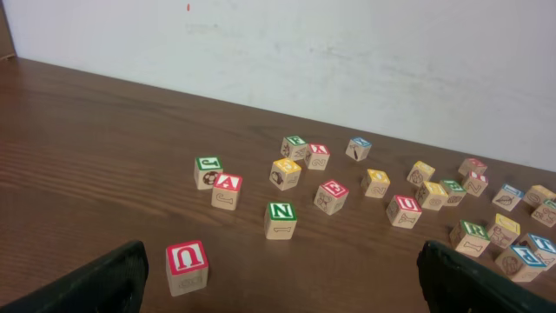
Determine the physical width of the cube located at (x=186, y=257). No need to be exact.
3 centimeters
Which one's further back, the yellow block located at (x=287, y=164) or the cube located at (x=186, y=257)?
the yellow block
